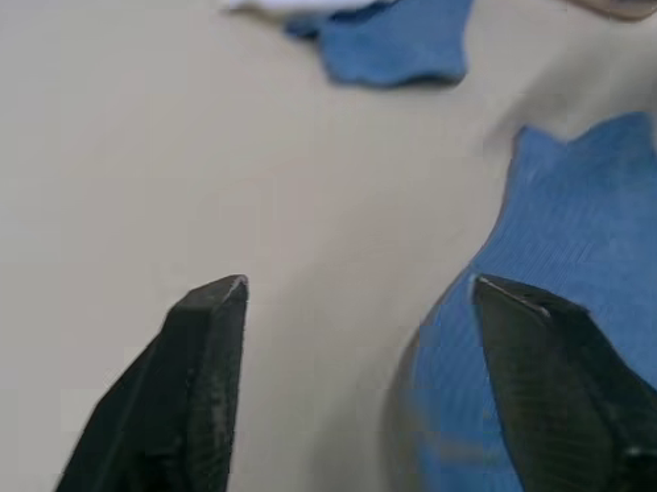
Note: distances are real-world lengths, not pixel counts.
Question: What's the as-the-crow-flies distance from the point at (x=358, y=296) to the point at (x=383, y=356)? No need to be exact.
Answer: My estimate is 1 inch.

Question: Is the point at (x=412, y=455) or the point at (x=385, y=313) the nearer one?
Answer: The point at (x=412, y=455), I think.

Question: distance camera the point at (x=583, y=4)
No need to be exact.
Answer: Its depth is about 14 inches.

Question: Now determine: the point at (x=157, y=408) or the point at (x=358, y=296), which is farther from the camera?
Answer: The point at (x=358, y=296) is the more distant one.

Question: What's the range from the camera to the point at (x=383, y=356)? No need to be exact.
Answer: Approximately 7 inches.

Question: distance between the point at (x=157, y=408) and the point at (x=575, y=330)? No need to be exact.
Answer: Best guess: 2 inches.

